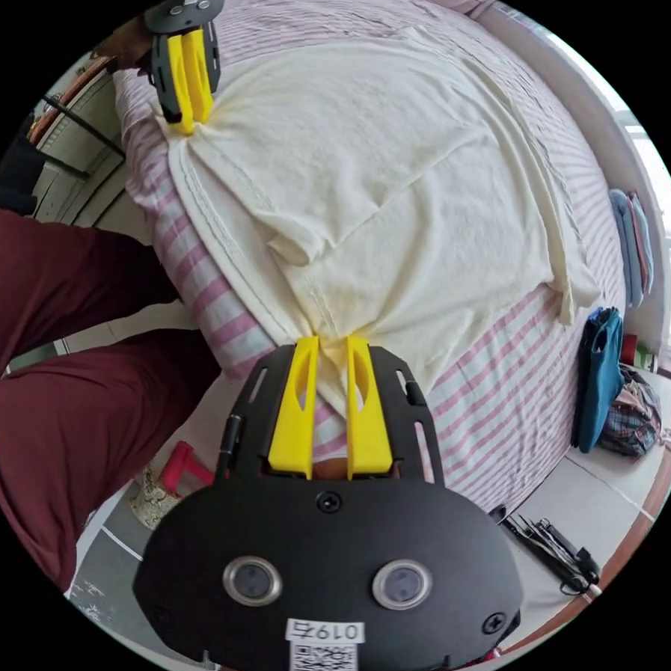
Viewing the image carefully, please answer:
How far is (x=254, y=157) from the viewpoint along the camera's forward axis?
0.12m

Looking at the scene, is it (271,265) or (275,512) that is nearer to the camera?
(275,512)

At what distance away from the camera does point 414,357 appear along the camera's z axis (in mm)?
170

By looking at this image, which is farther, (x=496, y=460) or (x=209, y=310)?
(x=496, y=460)

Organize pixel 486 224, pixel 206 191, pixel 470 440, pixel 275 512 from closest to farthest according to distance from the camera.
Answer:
pixel 275 512, pixel 206 191, pixel 486 224, pixel 470 440

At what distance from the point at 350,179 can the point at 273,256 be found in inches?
3.42

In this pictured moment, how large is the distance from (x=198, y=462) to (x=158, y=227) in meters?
0.98

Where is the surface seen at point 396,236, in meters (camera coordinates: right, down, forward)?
(0.049, -0.079, 0.153)

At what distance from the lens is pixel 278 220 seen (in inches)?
5.11

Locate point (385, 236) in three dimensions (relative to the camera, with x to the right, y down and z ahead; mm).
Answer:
(39, -78, 151)

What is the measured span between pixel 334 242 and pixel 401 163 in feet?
0.34

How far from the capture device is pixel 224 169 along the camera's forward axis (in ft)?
0.39

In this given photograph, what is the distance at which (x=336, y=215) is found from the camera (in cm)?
14.2

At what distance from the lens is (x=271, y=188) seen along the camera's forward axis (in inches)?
5.11

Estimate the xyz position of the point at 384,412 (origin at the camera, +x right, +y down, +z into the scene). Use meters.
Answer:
(0.019, 0.029, 0.075)

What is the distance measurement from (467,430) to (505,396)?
6.9cm

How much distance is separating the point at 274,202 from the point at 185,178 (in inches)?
3.23

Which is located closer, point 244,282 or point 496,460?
point 244,282

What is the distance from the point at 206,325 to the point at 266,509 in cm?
15.0

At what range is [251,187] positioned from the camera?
0.13 m

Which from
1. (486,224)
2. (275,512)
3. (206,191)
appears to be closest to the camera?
(275,512)

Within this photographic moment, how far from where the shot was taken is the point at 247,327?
0.460 feet

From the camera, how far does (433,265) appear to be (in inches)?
6.35
